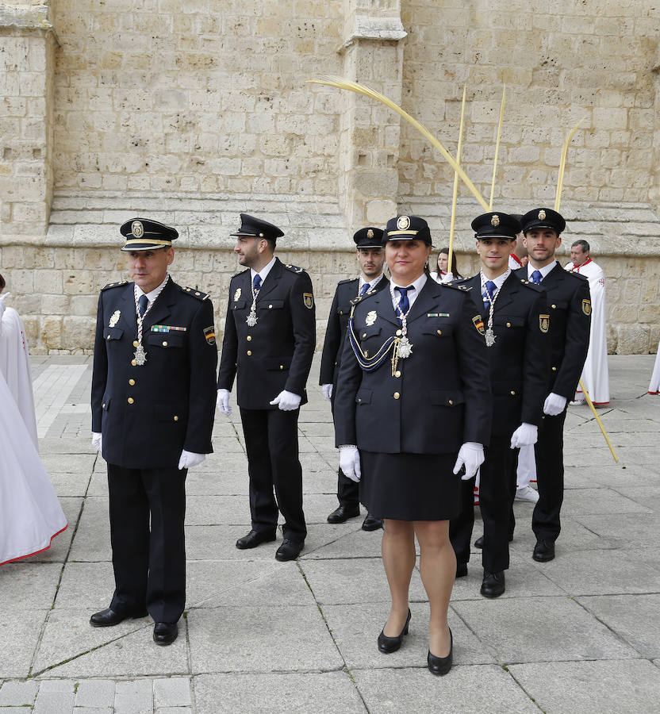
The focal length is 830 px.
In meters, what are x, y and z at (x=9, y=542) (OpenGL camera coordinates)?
(-1.71, -0.99, -4.41)

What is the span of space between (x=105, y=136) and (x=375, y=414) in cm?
1082

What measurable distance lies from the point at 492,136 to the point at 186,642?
39.3 feet

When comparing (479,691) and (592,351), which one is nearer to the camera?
(479,691)

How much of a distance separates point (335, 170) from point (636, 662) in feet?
36.2

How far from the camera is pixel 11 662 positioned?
134 inches

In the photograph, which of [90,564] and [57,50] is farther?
[57,50]

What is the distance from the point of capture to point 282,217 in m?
13.2

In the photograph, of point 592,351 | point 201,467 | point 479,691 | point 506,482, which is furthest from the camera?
point 592,351

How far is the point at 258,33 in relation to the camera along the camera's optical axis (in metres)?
13.2

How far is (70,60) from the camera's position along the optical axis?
1277 centimetres

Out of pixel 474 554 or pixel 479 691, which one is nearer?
pixel 479 691

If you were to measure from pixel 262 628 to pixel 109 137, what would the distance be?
10.8 metres

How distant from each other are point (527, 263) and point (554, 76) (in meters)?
9.95

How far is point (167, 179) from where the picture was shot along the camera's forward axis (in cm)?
1320

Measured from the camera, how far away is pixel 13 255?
12320 mm

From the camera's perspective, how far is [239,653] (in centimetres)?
354

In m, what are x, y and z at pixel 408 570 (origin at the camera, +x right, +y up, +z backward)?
(0.35, -0.93, -3.62)

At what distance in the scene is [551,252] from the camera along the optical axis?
16.3 feet

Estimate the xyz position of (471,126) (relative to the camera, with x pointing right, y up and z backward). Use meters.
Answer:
(2.38, 3.88, -13.92)

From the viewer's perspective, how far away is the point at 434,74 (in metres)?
13.7

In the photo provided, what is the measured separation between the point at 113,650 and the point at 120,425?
0.97m

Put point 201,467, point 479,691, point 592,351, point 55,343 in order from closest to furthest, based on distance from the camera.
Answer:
point 479,691
point 201,467
point 592,351
point 55,343
